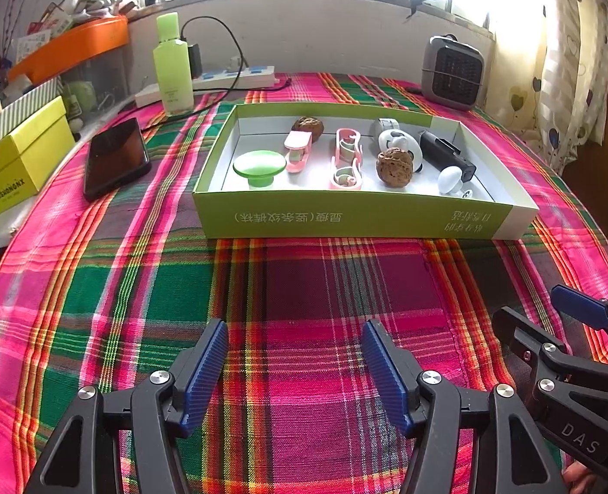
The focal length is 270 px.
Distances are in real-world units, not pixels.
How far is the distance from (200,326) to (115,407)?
0.066 metres

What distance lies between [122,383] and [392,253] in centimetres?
16.7

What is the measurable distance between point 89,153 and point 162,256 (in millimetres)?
215

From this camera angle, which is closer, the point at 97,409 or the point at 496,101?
the point at 97,409

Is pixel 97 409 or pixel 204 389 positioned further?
pixel 204 389

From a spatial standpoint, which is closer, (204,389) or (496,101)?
(204,389)

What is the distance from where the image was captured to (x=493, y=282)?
0.142 meters

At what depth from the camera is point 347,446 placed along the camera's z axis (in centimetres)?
8.7

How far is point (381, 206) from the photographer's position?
0.139m

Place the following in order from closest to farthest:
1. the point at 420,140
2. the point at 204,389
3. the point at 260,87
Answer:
the point at 204,389
the point at 420,140
the point at 260,87

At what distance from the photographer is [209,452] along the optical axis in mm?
82

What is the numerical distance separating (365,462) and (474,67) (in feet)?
1.782

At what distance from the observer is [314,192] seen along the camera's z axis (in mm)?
131

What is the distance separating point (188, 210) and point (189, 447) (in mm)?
148

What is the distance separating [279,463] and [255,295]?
83 mm

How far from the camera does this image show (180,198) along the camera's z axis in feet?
0.599

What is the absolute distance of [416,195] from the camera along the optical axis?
13.4 centimetres

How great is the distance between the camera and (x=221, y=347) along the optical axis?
10.3 centimetres

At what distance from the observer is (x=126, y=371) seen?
0.101 meters

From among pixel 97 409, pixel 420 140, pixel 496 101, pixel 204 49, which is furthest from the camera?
pixel 496 101

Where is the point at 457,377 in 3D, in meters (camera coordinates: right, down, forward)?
(0.077, 0.064, 0.105)

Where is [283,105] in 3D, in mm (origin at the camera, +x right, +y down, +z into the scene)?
(-18, -133, 225)

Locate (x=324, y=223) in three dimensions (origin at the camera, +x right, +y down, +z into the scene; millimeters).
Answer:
(11, -13, 148)
